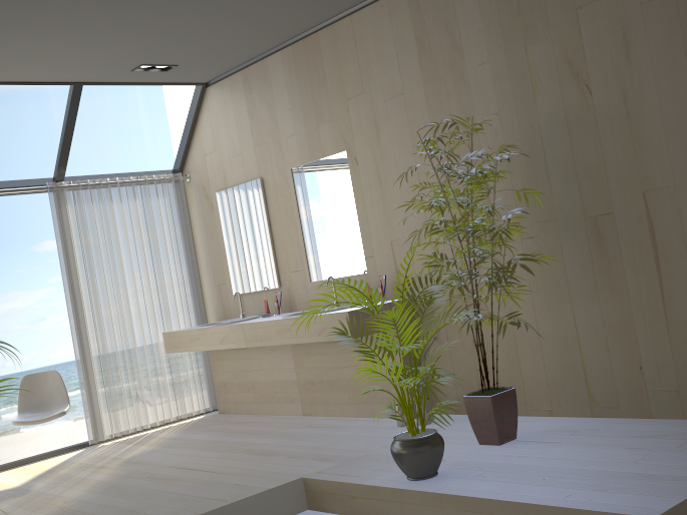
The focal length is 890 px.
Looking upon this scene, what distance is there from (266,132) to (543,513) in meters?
4.12

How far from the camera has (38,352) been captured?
1665 cm

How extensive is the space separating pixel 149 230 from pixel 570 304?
3951mm

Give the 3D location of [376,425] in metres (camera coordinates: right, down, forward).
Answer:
(0.22, 1.09, 5.80)

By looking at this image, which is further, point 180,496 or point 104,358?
point 104,358

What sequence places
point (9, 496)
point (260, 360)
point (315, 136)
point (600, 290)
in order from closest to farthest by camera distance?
point (600, 290), point (9, 496), point (315, 136), point (260, 360)

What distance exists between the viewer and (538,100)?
488 cm

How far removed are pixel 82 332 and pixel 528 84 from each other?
13.3 ft

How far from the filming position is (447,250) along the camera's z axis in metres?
5.54

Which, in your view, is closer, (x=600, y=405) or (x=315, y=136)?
(x=600, y=405)

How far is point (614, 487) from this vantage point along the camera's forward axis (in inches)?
139

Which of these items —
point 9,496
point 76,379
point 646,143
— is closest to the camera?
point 646,143

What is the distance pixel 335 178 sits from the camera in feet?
20.6

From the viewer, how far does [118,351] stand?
7.22m

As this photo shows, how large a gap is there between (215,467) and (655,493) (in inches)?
111

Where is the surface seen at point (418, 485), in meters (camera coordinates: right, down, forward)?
(0.35, 1.05, 4.11)

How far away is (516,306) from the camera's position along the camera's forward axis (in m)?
5.19

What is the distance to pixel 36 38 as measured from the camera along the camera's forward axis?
5448 mm

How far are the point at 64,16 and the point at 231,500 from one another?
9.47 ft

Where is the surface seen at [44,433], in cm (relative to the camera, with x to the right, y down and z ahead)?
(-551, 324, 1658)

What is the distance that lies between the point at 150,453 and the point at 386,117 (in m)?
2.84

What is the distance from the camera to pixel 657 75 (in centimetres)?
432
